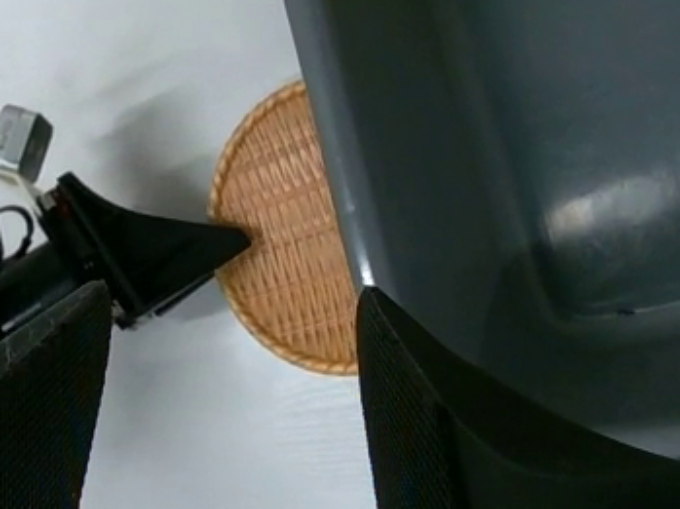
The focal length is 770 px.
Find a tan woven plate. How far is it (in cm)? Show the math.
Pixel: (289, 289)
Endpoints: (246, 117), (306, 367)
Size in pixels = sqrt((306 - 246)^2 + (367 - 117)^2) = 257 px
Real size: about 15.9 cm
Depth = focal length * real size / size in pixels = 770 * 15.9 / 257 = 47.6 cm
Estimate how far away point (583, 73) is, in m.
0.394
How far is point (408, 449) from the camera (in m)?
0.094
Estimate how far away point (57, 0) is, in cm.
60.4
